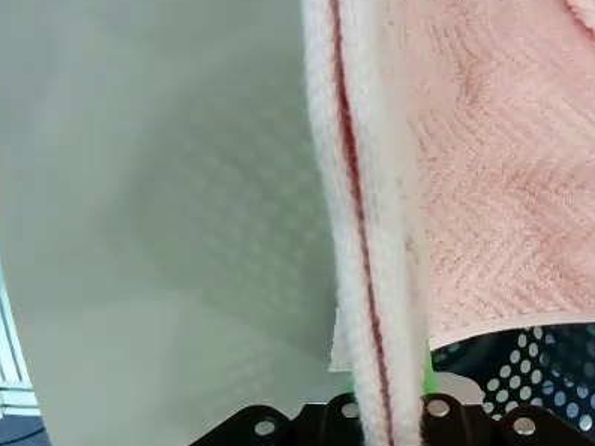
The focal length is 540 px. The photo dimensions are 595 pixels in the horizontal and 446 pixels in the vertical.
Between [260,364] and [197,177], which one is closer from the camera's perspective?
[197,177]

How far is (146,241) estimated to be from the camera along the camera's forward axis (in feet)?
1.703

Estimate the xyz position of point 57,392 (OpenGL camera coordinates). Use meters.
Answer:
(-0.276, -0.191, -0.557)

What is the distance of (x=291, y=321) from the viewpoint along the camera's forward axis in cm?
55.3

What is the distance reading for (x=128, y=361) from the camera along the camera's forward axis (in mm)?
552

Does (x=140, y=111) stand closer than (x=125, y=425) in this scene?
Yes

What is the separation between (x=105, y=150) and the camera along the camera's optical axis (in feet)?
1.615

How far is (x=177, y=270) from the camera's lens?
52.9cm

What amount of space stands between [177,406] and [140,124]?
0.303 m

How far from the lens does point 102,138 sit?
48.9cm

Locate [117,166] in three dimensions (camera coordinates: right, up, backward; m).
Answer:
(-0.172, 0.052, -0.497)

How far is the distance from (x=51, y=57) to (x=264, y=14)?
0.678 ft

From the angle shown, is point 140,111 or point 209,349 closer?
point 140,111

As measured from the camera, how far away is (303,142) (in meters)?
0.504

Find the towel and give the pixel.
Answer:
[519,102]

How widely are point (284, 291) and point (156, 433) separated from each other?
0.232m

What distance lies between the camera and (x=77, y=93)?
18.70 inches

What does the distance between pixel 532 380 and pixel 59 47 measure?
22.46 inches
